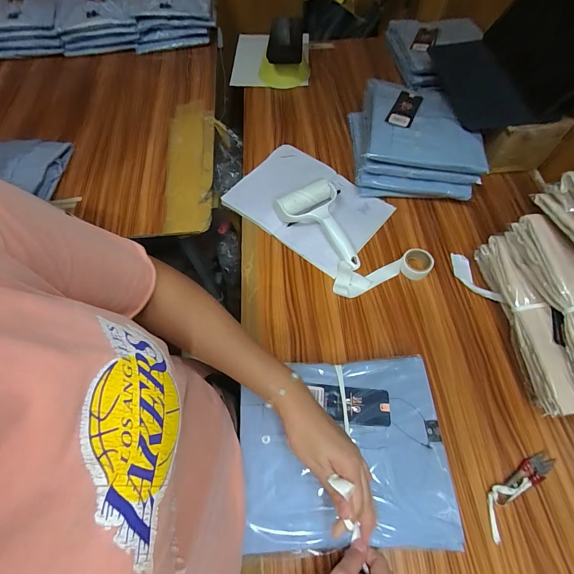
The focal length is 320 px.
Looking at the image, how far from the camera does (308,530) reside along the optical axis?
0.36 meters

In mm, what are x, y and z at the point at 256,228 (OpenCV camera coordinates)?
(-59, -113, 612)

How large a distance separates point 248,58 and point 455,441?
1.18 metres

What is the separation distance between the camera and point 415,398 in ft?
1.36

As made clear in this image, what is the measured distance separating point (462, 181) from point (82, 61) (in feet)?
3.54

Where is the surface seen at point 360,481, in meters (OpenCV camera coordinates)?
(0.072, 0.191, 0.310)

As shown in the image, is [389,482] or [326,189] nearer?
[389,482]

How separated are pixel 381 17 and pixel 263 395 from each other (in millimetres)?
1248

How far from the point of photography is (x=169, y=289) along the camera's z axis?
0.34 metres

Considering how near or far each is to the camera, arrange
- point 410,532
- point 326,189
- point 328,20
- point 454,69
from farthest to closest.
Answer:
point 328,20 > point 454,69 > point 326,189 > point 410,532

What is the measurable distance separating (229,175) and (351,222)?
35.8cm

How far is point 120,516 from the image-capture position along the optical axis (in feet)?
0.53

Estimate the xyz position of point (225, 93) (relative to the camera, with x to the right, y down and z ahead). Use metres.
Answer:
(-0.233, -0.735, 1.206)

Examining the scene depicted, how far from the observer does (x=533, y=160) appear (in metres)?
0.62

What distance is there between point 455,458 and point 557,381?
0.16m

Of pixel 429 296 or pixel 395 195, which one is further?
pixel 395 195

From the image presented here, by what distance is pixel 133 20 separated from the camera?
851mm

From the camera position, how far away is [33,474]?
0.14 metres

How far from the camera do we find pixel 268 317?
0.52m

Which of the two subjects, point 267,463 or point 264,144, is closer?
point 267,463

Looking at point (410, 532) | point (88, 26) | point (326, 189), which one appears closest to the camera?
point (410, 532)

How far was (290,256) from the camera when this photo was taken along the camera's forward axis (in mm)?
576

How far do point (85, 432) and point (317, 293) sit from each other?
0.41m
